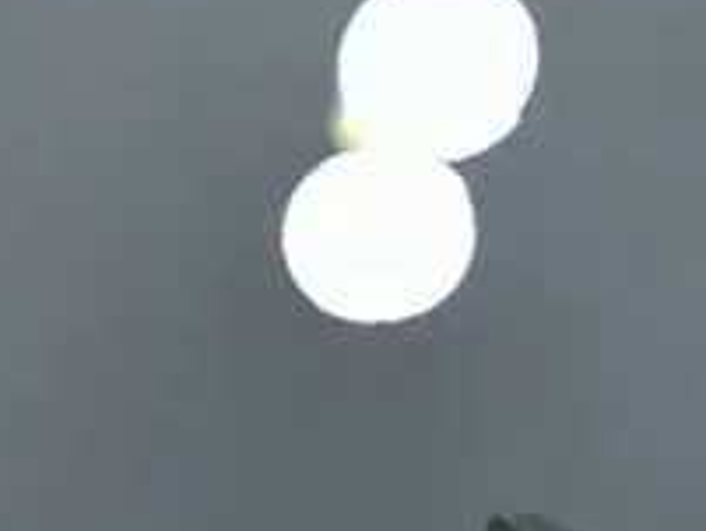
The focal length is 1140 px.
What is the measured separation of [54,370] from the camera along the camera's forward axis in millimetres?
233

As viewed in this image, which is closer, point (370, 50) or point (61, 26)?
point (370, 50)

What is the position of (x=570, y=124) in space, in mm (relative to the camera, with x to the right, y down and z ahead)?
(40, -27, 238)

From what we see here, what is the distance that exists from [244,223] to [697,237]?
0.09m

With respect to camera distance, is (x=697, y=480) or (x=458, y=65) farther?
(x=697, y=480)

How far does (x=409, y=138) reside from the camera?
0.17 m

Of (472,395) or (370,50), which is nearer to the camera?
(370,50)

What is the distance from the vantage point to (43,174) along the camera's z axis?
0.762ft

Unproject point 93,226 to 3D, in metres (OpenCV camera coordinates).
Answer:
(-0.054, -0.008, 0.233)

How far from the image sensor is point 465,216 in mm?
175

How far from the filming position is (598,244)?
238 millimetres

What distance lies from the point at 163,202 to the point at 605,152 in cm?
8.7

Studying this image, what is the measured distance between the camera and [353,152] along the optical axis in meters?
0.18

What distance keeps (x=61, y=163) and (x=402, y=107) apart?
0.09 m

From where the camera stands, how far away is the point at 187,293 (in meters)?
0.23

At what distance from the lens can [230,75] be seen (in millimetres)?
234

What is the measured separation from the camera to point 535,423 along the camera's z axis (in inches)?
9.34

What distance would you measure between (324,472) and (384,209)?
0.262 ft

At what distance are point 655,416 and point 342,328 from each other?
6.3cm

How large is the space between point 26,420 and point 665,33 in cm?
14.8

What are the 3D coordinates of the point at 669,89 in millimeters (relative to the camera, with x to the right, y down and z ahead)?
(58, -33, 238)
